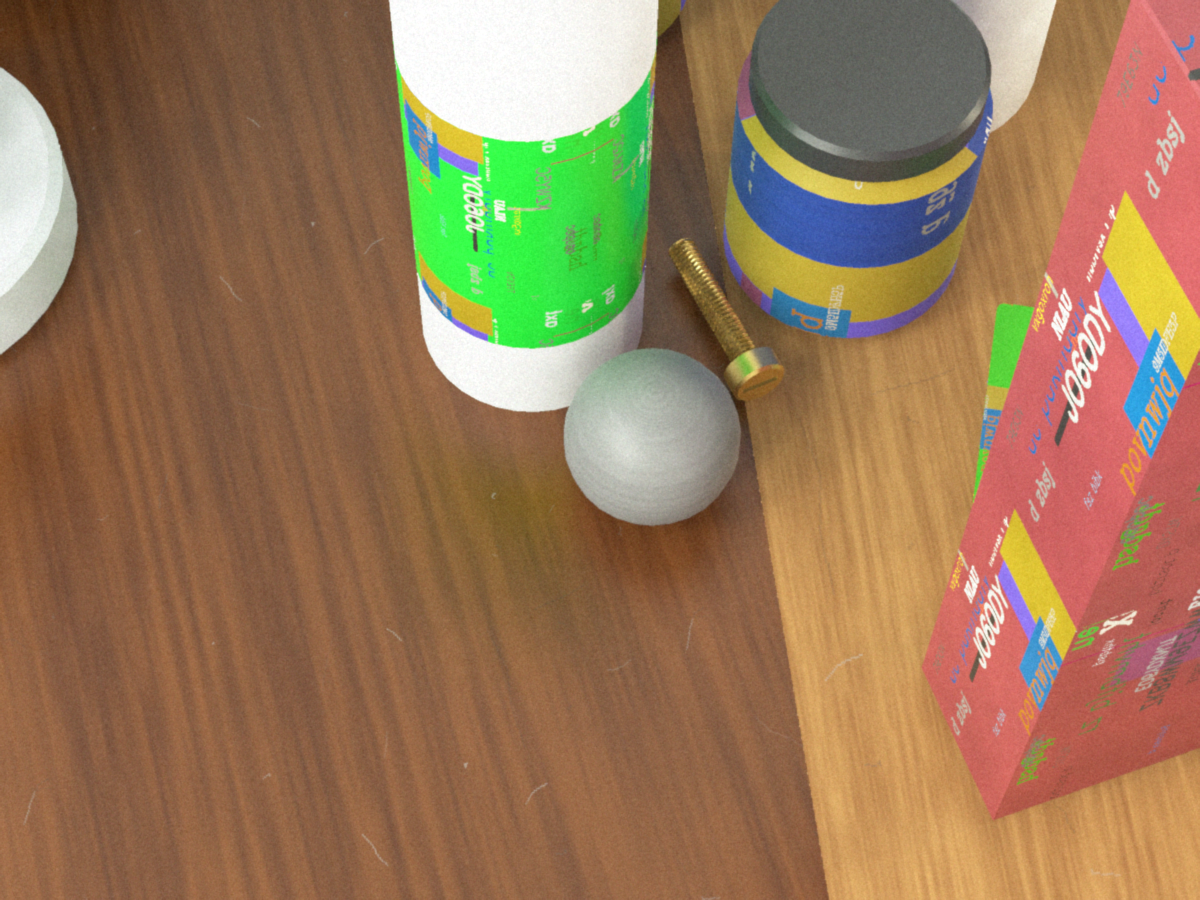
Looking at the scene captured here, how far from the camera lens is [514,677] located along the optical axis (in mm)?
745

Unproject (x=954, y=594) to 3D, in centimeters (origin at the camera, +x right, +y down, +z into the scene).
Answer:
(10.4, 4.2, 69.1)

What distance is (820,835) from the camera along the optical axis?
2.360 feet

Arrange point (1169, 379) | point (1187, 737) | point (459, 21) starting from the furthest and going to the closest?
1. point (1187, 737)
2. point (459, 21)
3. point (1169, 379)

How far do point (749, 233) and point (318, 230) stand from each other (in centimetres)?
15.6

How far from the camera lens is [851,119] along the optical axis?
2.375ft

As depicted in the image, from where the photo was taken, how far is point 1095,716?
66.9cm

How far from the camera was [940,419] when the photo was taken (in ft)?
2.599

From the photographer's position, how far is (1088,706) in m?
0.659

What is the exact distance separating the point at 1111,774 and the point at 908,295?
17.2 centimetres

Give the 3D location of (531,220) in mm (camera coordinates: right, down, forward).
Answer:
(-20, -68, 696)

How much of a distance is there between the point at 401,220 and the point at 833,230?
0.167 metres

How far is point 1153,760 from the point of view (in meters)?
0.727

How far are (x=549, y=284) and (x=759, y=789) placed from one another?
0.169 m

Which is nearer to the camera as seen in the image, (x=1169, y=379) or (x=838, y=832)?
(x=1169, y=379)

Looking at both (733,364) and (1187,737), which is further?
(733,364)

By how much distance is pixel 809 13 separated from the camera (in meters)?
0.744

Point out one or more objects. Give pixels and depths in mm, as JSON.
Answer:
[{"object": "bolt", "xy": [745, 359], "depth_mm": 781}]
